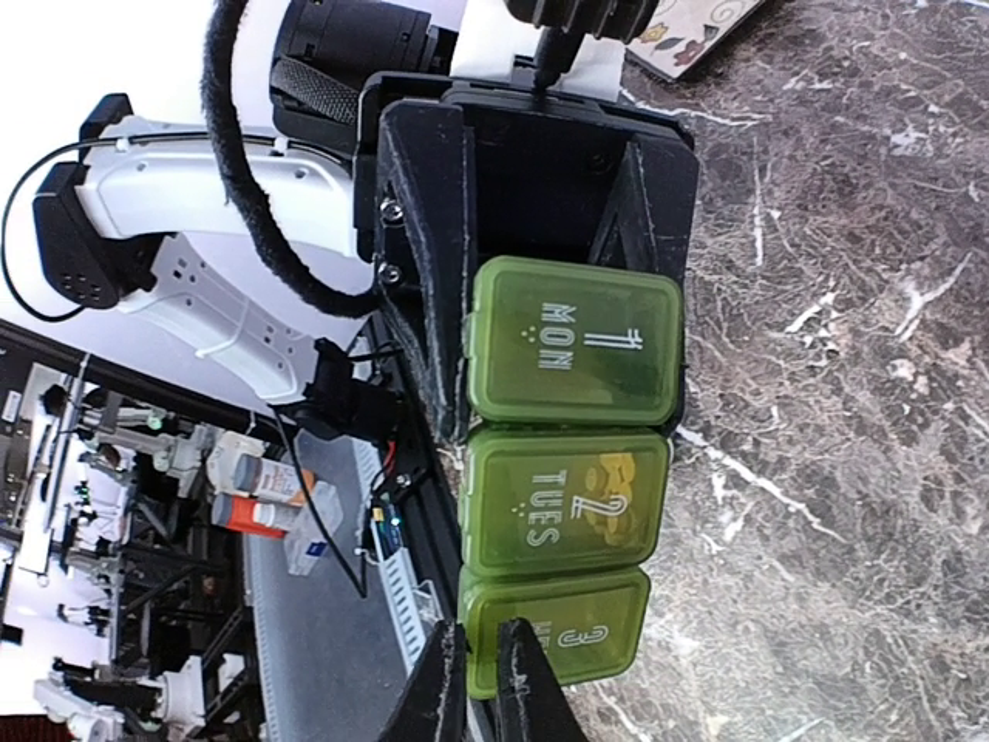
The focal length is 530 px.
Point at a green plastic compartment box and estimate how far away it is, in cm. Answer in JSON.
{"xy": [553, 503], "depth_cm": 9.4}
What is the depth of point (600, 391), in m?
0.093
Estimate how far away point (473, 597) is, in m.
0.092
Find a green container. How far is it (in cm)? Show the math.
Position in the image: (572, 343)
Opposite edges: (568, 422), (581, 266)
Span in the image = √((581 − 568)² + (422 − 266)²) = 157 px
Actual span ≈ 2.8 cm
Depth = focal length × actual span / span in the image = 530 × 2.8 / 157 = 9.5 cm
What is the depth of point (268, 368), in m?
0.435
